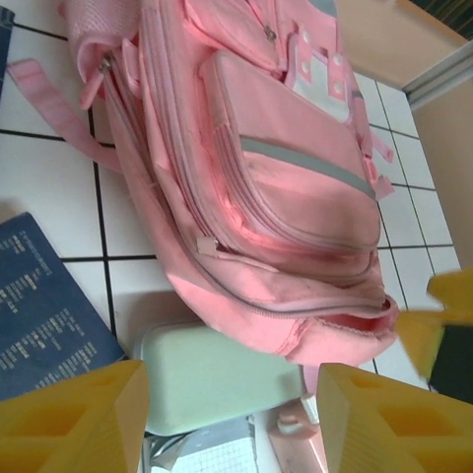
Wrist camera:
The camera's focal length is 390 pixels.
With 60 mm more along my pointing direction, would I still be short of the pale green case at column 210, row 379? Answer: Yes.
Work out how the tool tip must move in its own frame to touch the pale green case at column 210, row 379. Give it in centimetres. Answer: left: 1.4 / down: 13.9 / forward: 13.3
